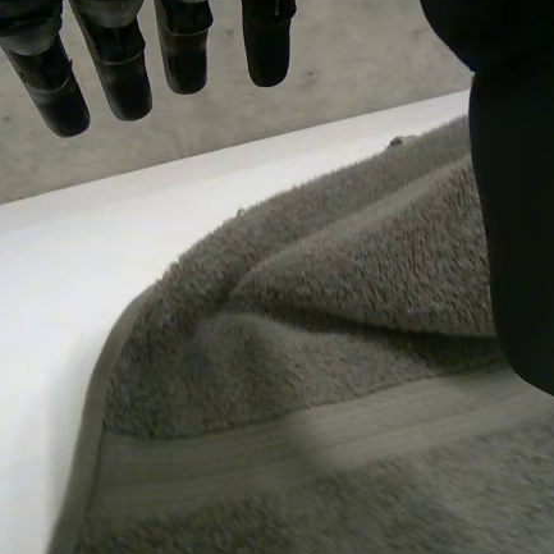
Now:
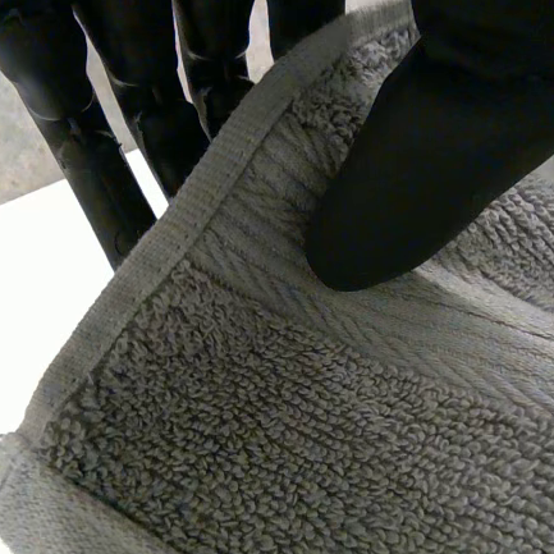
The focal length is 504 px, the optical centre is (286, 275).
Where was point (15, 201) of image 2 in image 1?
[122, 175]
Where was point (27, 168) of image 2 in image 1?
[134, 151]
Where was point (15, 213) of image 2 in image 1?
[121, 184]
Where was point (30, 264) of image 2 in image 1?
[128, 221]
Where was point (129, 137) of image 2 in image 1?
[215, 139]
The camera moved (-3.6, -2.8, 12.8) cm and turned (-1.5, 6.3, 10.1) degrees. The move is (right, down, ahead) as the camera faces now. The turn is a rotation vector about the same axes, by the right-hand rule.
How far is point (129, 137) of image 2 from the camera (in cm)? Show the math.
In image 1: (215, 139)
Lens distortion: small
Corrected for the turn = (215, 139) rotated by (1.5, -6.3, -10.1) degrees = (132, 141)
Shift in y = 141 - 137 = 4 px, too small to triangulate
Depth by eye ≈ 57.6 cm
